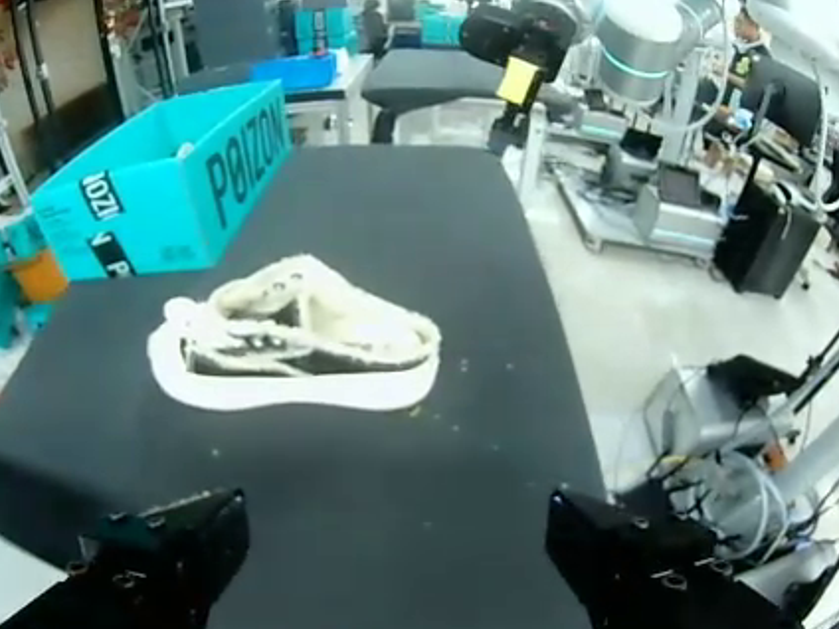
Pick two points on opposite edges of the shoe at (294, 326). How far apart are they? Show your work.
True size ~ 12.1 cm
Edge pixels: (294, 258), (294, 402)
Size in the image = 402 - 258 = 144 px
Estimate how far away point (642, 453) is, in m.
0.980
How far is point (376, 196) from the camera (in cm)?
60.2
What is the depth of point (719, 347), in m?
1.360
